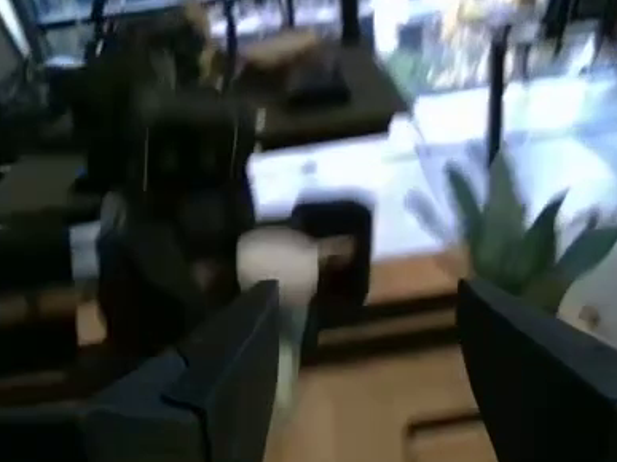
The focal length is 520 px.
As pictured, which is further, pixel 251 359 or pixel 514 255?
pixel 514 255

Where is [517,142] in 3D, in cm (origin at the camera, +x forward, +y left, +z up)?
(284.5, -117.7, 49.8)

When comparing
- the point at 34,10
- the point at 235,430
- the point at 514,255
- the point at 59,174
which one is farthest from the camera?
the point at 34,10

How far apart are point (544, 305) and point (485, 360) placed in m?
0.373

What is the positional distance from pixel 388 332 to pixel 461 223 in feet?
0.565

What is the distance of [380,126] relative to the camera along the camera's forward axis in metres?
0.863

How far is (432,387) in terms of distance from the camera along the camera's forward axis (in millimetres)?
542

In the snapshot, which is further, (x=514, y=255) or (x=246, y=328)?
(x=514, y=255)

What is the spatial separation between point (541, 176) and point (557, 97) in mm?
1143

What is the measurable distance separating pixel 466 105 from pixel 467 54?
1.305 feet

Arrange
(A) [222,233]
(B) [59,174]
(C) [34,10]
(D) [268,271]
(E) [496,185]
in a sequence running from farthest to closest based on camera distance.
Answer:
1. (C) [34,10]
2. (B) [59,174]
3. (E) [496,185]
4. (A) [222,233]
5. (D) [268,271]

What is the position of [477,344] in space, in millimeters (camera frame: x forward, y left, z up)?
(94, -31, -21)

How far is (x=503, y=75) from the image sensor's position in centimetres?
233.7

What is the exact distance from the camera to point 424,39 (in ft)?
11.011

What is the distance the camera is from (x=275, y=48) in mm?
1052

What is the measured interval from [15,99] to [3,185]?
148.3 cm

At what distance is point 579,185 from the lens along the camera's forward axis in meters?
2.398

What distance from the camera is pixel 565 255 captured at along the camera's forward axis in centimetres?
44.5

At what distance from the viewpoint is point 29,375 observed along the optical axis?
24.21 inches

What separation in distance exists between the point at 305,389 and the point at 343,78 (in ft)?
2.106

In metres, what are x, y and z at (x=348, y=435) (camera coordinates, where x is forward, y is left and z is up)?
(0.510, -0.039, -0.199)

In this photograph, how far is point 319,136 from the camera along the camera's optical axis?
851 mm

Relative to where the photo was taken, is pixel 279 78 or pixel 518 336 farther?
pixel 279 78
